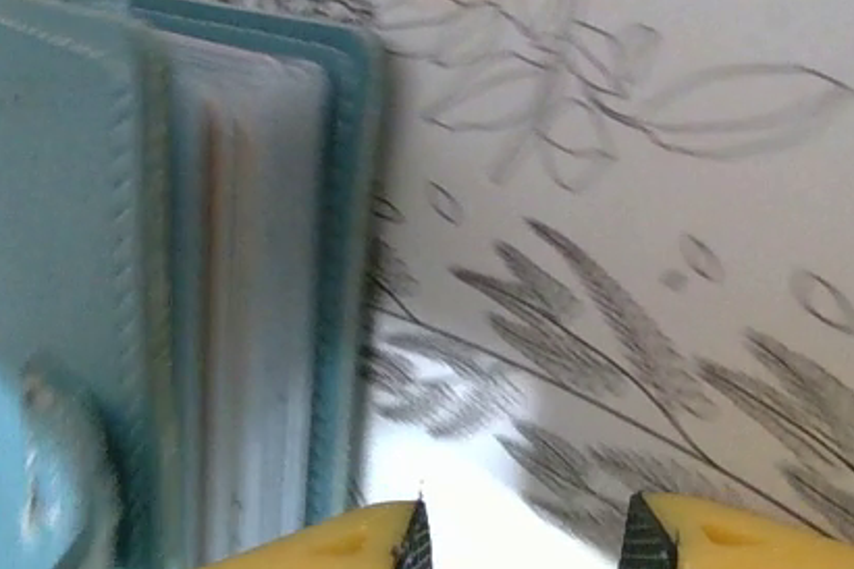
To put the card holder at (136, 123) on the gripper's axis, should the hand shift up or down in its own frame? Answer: It's up.
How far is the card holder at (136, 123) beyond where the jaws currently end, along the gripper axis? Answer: Roughly 0.6 centimetres ahead of the tips.
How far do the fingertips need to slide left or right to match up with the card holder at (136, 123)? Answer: Just about 3.9 centimetres to the left.
